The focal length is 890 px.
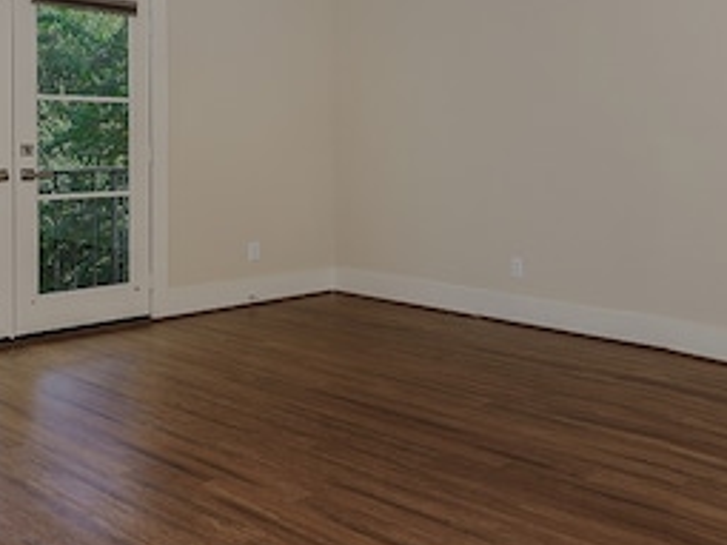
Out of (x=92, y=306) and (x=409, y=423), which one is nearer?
(x=409, y=423)

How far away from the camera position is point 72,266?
5435mm

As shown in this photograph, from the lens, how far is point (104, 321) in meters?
5.61

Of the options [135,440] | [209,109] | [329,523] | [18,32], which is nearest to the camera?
[329,523]

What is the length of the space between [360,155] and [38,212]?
244cm

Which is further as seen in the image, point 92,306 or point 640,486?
point 92,306

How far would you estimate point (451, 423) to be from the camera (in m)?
3.88

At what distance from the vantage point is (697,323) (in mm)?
5010

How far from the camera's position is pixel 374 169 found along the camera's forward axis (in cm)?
657

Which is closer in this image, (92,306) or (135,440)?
(135,440)

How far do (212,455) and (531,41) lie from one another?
340 centimetres

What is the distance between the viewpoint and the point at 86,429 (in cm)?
375

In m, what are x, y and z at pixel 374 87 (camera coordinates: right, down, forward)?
(0.08, -1.38, 6.49)

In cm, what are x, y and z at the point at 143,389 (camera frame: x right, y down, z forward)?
(-105, 54, 431)

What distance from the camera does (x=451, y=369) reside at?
15.6ft

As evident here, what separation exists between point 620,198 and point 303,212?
7.99ft

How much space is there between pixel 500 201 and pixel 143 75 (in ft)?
8.03

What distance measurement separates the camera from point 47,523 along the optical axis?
9.45 feet

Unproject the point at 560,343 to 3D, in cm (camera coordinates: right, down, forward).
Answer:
(115, 40, 533)

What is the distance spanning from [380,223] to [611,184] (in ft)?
6.20

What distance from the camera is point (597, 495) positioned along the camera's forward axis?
315 cm

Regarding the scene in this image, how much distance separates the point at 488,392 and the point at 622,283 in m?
1.42

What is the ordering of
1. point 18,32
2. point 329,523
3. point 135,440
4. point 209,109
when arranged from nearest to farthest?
point 329,523 → point 135,440 → point 18,32 → point 209,109
